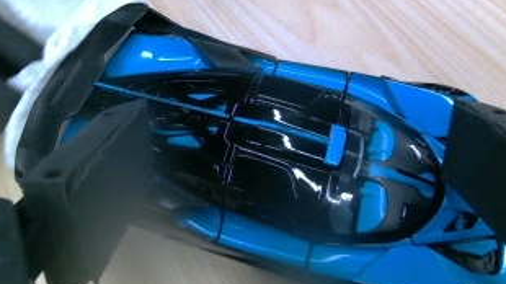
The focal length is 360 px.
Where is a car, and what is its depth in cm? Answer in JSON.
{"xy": [299, 185], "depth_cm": 9.2}
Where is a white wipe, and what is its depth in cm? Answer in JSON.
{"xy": [54, 10], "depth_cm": 12.4}
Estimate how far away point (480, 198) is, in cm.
7.8
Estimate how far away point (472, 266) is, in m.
0.090
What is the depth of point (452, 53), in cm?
14.8
